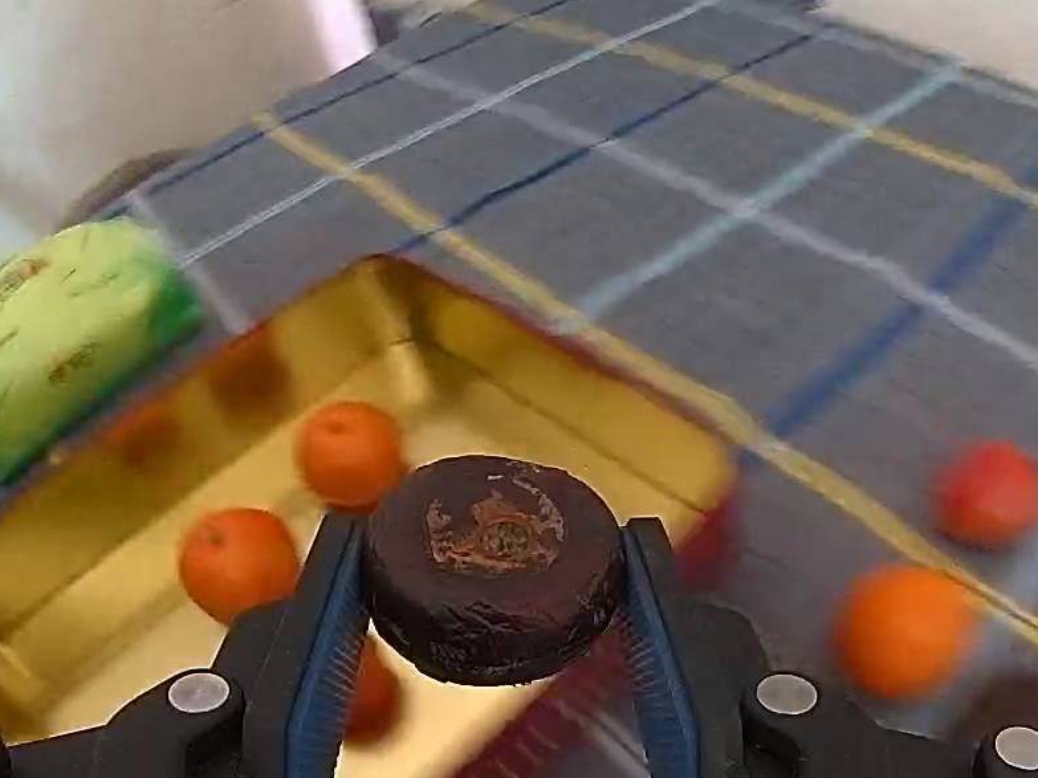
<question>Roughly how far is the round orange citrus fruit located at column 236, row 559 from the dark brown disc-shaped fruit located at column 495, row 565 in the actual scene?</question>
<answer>~6.2 in</answer>
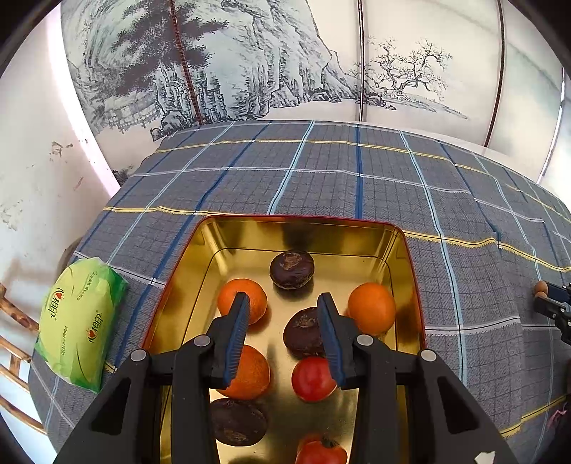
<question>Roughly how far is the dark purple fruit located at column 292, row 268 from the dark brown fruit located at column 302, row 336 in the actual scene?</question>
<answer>~2.3 in</answer>
